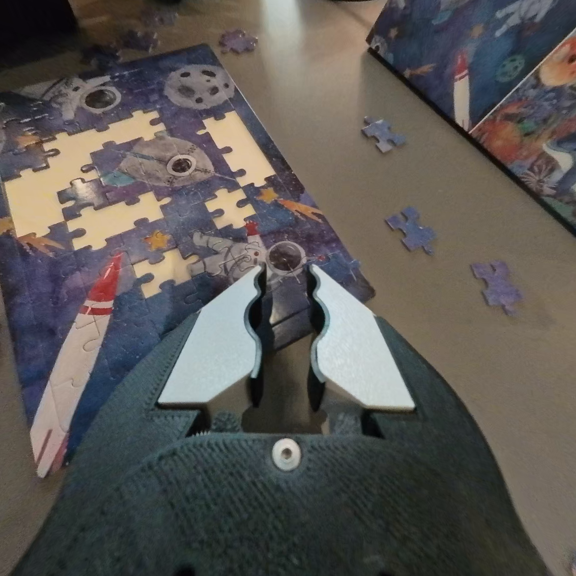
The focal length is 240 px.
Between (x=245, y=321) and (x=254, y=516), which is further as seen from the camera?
(x=245, y=321)

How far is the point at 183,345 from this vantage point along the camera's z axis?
8.0cm

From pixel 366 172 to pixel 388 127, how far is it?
0.192 feet

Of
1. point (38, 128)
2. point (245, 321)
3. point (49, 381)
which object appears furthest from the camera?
point (38, 128)

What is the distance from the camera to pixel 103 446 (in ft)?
0.179

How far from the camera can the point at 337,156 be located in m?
0.207

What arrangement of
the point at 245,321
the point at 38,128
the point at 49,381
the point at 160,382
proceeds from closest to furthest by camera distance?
the point at 160,382, the point at 245,321, the point at 49,381, the point at 38,128

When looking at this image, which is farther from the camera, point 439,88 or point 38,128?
point 439,88

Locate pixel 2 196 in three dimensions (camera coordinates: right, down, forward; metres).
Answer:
(-0.208, -0.067, 0.176)

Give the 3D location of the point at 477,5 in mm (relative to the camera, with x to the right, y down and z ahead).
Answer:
(152, -226, 193)

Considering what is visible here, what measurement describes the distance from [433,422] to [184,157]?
230 millimetres

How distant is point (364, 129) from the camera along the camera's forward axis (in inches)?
8.59

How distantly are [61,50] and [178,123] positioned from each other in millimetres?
148

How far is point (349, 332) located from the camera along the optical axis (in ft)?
0.281

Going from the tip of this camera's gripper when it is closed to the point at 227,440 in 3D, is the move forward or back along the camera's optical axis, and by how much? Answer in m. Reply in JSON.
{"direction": "back", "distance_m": 0.101}

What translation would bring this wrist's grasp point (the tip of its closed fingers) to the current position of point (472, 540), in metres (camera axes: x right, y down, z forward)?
(0.030, 0.056, -0.113)

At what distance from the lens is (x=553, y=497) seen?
5.28 inches

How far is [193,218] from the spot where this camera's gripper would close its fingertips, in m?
0.084

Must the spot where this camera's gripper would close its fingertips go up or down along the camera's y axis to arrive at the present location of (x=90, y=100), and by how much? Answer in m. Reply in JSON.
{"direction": "up", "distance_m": 0.149}

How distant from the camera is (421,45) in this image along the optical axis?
0.223 m

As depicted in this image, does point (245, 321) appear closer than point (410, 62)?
Yes

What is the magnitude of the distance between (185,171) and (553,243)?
296 mm

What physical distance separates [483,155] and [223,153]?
230mm

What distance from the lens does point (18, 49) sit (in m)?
0.227

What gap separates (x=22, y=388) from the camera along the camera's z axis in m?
0.137

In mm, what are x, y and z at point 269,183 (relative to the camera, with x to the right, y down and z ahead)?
(-15, -84, 193)

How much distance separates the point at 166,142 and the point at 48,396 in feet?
0.643
